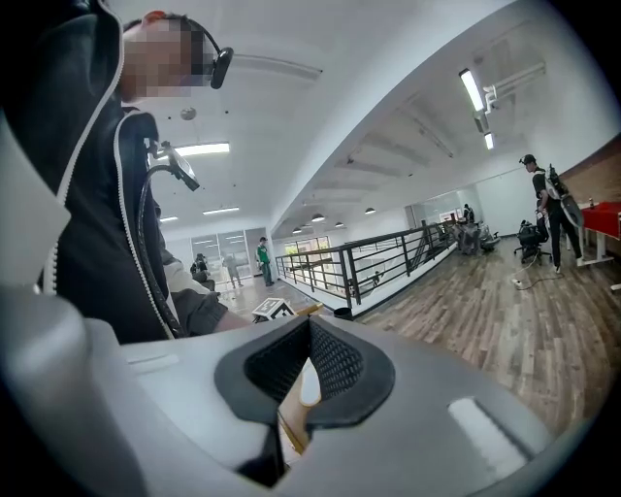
[request] Compute the depth of point [275, 275] in camera coordinates. Report lengths in metres. Round it.
[reply] 5.8
[request] Give the depth of point [217, 273] relative to the camera. Report lengths in metres. Round it.
[reply] 5.0
[request] Range to point [254, 301], in metres? Round it.
[reply] 3.5
